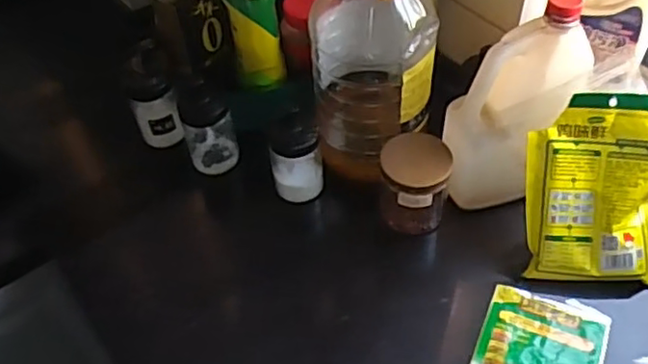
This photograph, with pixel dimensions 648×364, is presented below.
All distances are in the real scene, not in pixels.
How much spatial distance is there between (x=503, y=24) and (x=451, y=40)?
8.4 cm

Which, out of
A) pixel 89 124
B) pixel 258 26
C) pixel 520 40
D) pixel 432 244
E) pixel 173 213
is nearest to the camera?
pixel 520 40

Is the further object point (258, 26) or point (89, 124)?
point (89, 124)

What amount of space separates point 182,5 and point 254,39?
0.312 feet

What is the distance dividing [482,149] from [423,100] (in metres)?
0.09

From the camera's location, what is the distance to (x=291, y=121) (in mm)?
723

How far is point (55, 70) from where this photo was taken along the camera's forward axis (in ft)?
4.10

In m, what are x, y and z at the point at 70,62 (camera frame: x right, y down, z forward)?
(-0.507, -0.241, 1.253)

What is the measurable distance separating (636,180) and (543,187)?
0.10m

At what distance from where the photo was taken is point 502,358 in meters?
0.66

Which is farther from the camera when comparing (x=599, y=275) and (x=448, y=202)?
(x=448, y=202)

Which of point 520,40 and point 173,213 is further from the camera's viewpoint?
point 173,213

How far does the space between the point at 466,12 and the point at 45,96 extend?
34.23 inches

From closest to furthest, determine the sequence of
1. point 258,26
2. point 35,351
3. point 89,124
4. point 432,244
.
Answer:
point 258,26 < point 432,244 < point 35,351 < point 89,124

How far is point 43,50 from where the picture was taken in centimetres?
121.0

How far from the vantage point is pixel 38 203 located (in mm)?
930

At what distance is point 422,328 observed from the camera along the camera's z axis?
33.28 inches

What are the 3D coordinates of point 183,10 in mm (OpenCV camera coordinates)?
(-169, -207, 750)

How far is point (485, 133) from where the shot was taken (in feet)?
2.29

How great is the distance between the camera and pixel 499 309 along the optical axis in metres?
0.70

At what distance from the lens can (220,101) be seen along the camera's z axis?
78.4 cm

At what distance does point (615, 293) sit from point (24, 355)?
859 mm

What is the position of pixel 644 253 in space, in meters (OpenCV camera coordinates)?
(0.359, 0.080, 0.700)
